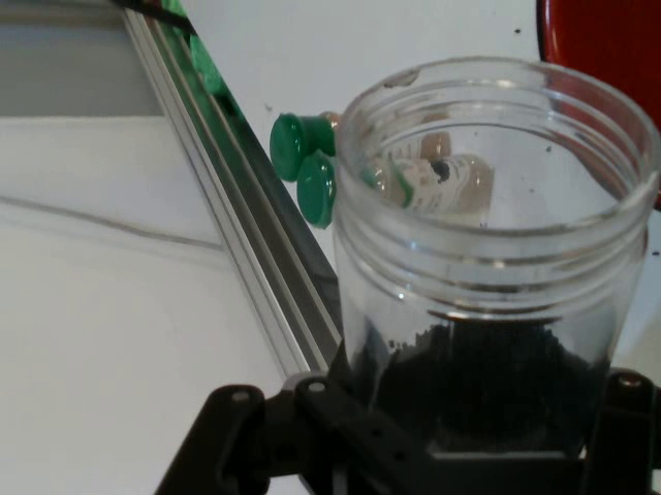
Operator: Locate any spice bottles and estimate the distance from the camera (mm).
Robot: column 311, row 166, 313 mm
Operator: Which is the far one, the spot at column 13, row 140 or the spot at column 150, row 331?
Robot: The spot at column 13, row 140.
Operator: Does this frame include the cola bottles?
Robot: Nope.
